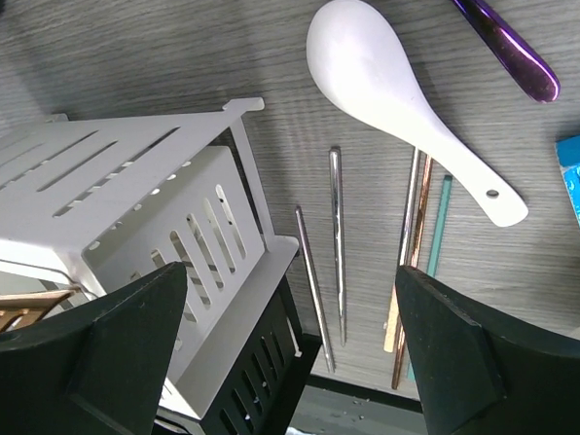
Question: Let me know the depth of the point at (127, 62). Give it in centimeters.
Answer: About 23.2 centimeters from the camera.

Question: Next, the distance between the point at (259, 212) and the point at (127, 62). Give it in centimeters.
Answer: That's roughly 12.1 centimeters.

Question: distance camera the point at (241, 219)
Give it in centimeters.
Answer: The camera is 22.0 centimeters from the point at (241, 219).

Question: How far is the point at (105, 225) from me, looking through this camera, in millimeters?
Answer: It's about 129 millimeters away.

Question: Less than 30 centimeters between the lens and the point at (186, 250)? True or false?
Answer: true

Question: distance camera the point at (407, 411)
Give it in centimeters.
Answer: I'd say 34.5 centimeters.

